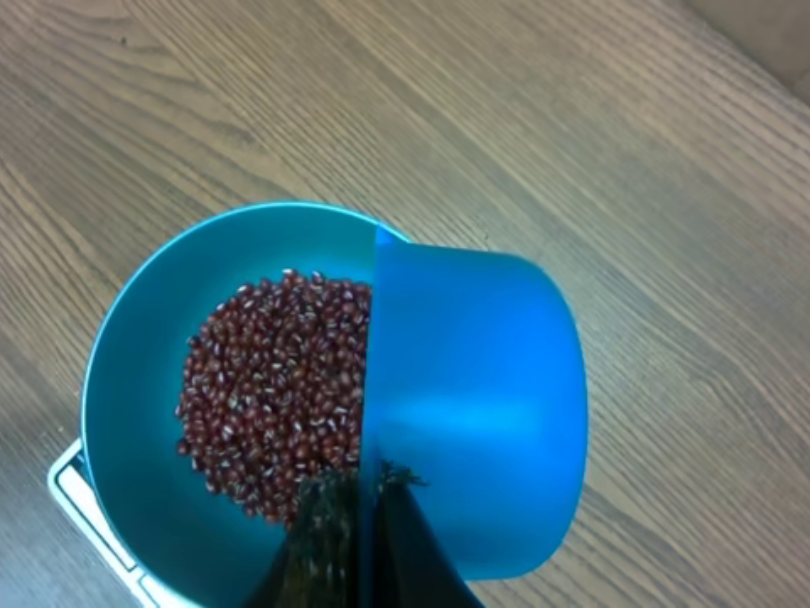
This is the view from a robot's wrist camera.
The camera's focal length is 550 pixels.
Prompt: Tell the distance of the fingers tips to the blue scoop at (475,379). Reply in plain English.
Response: Looks like 0.028 metres.

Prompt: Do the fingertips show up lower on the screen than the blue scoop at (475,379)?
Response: Yes.

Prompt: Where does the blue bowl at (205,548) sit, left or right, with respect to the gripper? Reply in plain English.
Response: It's left for the blue bowl at (205,548).

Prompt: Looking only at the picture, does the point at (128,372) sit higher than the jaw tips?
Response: Yes.

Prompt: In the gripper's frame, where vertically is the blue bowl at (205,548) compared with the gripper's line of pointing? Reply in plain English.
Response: A correction of 0.127 metres down.

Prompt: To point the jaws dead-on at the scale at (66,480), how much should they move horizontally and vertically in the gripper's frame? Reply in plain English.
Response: You'd move 0.172 metres left and 0.144 metres down.

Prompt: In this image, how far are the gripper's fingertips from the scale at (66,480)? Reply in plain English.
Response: It's 0.275 metres.

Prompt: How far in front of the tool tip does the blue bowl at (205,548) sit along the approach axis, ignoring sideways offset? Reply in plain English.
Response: Around 0.101 metres forward.

